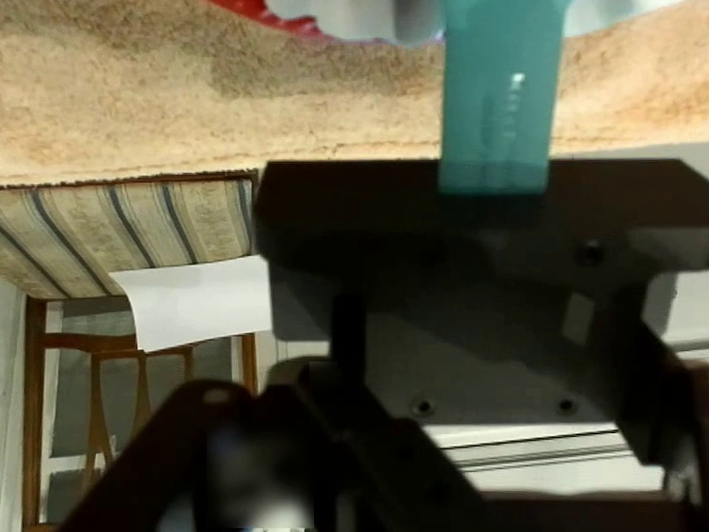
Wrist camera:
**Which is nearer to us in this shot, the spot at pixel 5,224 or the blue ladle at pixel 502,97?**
The blue ladle at pixel 502,97.

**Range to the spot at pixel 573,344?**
0.147 metres.

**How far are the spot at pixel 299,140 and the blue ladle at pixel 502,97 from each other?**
0.162 metres.

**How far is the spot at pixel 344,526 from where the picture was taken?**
0.105 metres.

